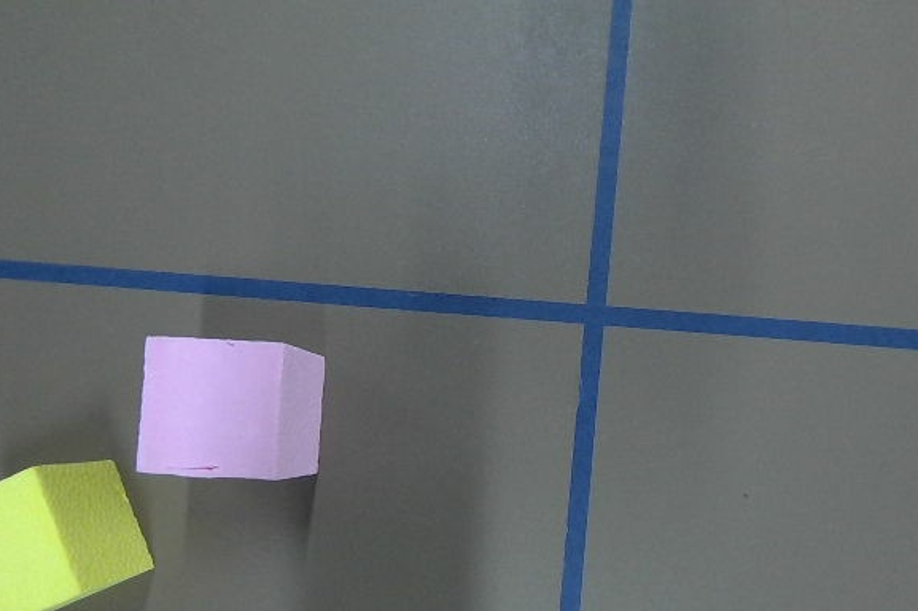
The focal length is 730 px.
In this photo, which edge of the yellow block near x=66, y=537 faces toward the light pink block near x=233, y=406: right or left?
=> Right
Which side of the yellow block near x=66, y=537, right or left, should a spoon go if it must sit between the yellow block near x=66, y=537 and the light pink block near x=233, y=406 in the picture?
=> Right
